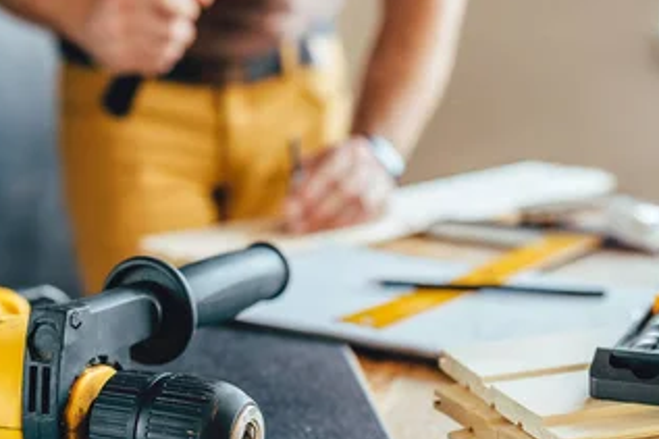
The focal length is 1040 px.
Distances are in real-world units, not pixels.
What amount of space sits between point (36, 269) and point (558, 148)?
98 cm

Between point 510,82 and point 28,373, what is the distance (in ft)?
5.29

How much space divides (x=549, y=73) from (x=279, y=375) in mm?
1383

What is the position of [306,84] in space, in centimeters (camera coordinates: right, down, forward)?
(-3, -17, 135)

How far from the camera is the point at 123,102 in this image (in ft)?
3.95

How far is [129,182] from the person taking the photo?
125cm

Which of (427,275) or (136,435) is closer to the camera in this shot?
(136,435)

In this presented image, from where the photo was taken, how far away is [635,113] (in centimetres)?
186

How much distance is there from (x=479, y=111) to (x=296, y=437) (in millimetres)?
1502

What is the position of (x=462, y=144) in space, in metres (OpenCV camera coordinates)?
(0.26, -0.14, 2.01)

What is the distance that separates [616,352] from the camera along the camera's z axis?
478mm

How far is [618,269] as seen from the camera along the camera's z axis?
899mm

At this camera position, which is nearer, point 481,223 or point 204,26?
point 481,223

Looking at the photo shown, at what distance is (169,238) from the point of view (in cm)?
101

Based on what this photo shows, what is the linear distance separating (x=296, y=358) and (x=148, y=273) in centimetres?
18

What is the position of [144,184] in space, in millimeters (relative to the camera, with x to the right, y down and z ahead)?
(-221, -42, 1249)

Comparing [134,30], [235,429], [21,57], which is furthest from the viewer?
[21,57]

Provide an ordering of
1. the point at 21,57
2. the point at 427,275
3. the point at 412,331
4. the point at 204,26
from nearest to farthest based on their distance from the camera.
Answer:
the point at 412,331
the point at 427,275
the point at 204,26
the point at 21,57

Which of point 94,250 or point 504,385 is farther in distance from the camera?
point 94,250

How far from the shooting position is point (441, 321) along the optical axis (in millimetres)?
735

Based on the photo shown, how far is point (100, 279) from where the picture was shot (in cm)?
126

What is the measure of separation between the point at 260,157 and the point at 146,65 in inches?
11.0

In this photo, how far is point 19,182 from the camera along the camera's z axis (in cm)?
182
